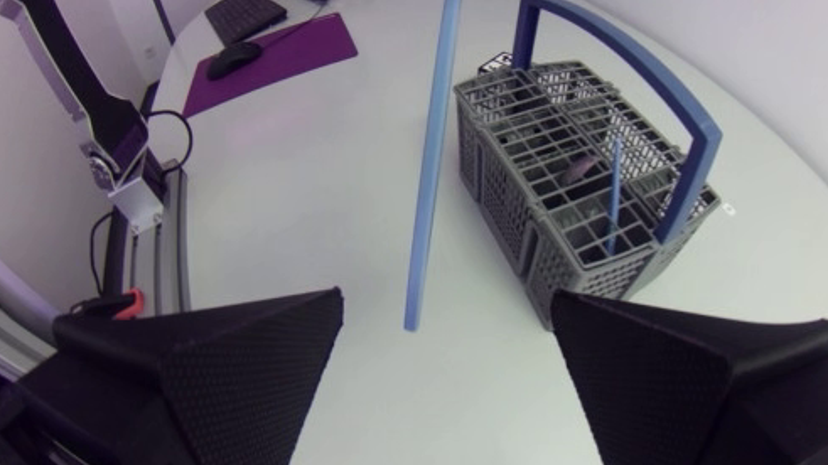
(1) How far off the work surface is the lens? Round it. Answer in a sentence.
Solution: It's 32 cm up.
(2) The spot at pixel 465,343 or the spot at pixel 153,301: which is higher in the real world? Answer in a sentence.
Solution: It's the spot at pixel 153,301.
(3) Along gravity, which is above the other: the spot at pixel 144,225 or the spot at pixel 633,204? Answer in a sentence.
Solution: It's the spot at pixel 633,204.
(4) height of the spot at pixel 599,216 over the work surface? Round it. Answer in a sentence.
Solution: It's 12 cm up.
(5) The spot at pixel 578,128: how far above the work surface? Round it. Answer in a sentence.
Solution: Its height is 12 cm.
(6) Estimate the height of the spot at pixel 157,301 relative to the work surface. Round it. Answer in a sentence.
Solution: It's 4 cm up.
